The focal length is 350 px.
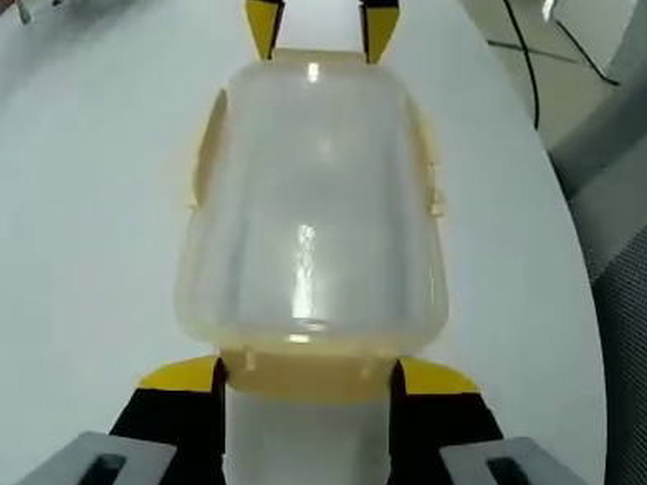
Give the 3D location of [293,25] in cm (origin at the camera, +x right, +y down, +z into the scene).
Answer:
(-3.4, -25.0, 35.1)

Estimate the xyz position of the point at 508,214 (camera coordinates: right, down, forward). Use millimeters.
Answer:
(139, -17, 237)

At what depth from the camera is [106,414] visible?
0.171 m

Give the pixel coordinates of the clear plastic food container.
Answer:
(313, 211)

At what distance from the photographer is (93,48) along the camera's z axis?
352 mm

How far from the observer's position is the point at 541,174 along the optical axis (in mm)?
254

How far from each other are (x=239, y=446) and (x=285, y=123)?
0.190 m

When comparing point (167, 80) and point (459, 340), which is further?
point (167, 80)

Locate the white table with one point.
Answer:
[2, 235]

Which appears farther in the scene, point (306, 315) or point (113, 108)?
point (113, 108)

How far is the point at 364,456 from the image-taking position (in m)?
0.169

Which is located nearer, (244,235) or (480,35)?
(244,235)

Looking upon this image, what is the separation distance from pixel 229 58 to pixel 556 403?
417 mm

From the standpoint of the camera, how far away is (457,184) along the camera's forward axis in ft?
0.816

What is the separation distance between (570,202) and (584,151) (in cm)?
5.2

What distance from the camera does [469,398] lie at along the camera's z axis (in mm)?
84

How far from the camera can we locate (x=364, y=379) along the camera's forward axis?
11.5cm

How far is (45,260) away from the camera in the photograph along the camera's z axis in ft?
0.708

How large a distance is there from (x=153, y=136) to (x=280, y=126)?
0.146 metres
